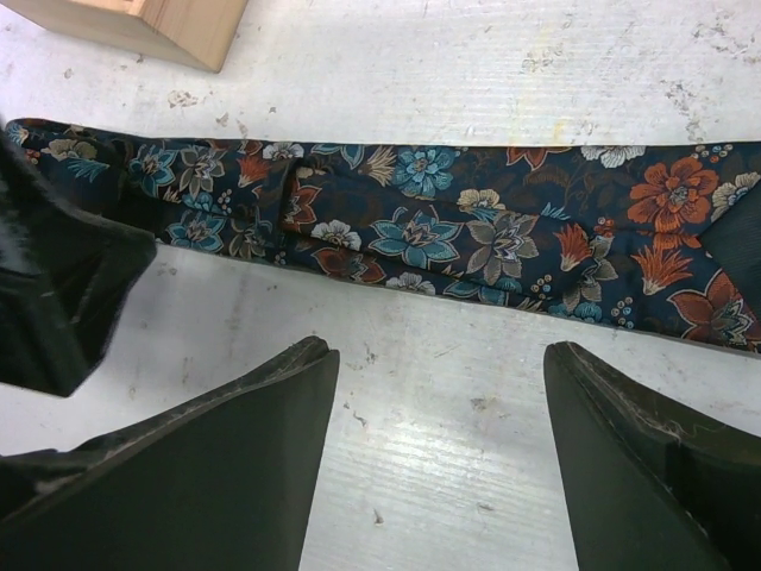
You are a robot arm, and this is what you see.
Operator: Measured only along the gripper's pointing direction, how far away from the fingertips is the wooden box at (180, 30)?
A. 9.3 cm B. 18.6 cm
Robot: B
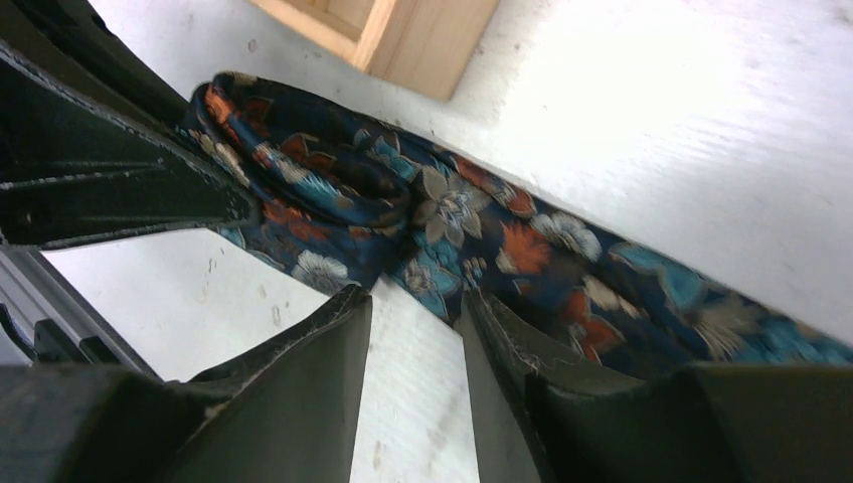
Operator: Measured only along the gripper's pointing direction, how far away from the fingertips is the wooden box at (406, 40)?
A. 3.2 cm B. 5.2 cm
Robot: B
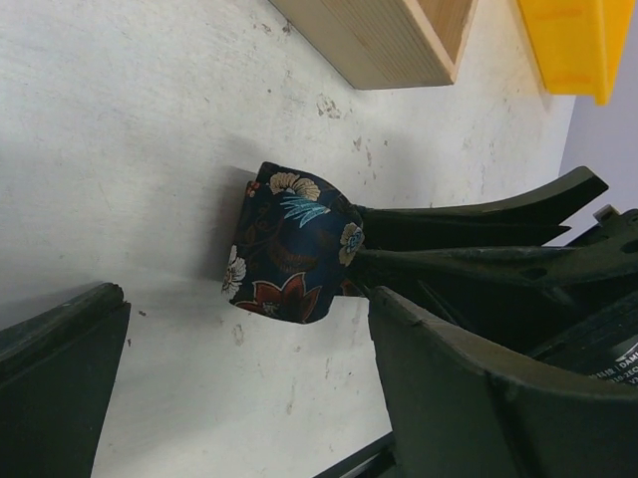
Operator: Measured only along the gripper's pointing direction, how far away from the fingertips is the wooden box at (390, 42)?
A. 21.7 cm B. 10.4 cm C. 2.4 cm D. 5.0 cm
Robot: B
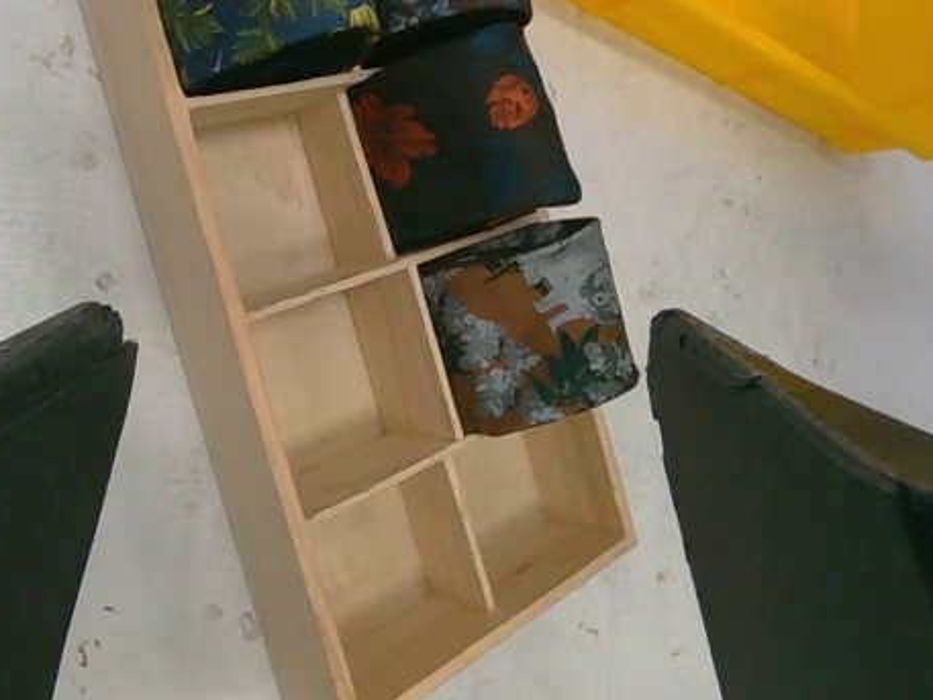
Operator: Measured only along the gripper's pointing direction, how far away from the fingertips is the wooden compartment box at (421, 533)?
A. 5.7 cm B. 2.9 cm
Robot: A
